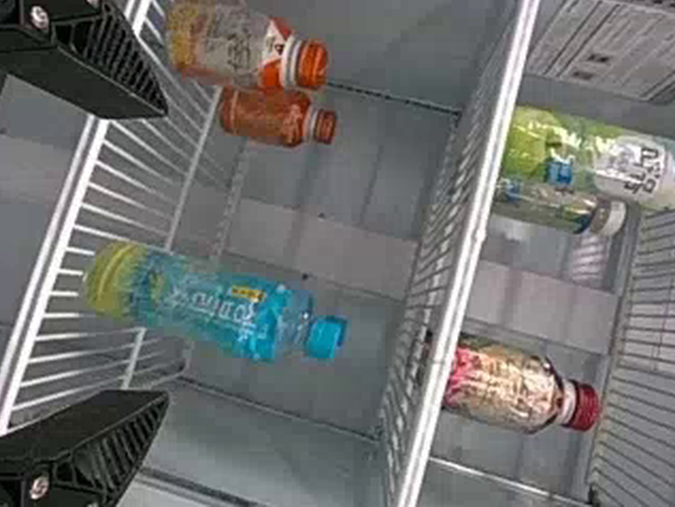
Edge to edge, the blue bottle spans 5.3 centimetres.
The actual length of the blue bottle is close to 20.7 centimetres.
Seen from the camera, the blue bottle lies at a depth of 35.7 centimetres.
